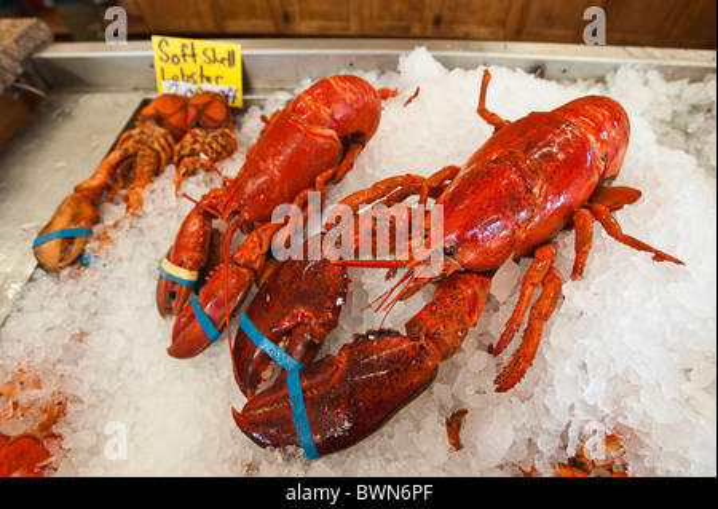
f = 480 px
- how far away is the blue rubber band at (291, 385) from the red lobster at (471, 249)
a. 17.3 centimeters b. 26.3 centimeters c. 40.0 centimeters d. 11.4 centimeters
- a
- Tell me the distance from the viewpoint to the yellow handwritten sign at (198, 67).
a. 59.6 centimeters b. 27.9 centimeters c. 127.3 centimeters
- a
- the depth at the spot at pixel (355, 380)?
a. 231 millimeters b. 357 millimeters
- b
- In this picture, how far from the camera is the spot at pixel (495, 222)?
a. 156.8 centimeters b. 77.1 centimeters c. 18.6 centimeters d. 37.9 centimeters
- d
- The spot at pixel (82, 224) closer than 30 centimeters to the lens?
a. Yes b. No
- b
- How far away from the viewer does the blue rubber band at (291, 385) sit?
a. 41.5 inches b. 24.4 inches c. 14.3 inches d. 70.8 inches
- c
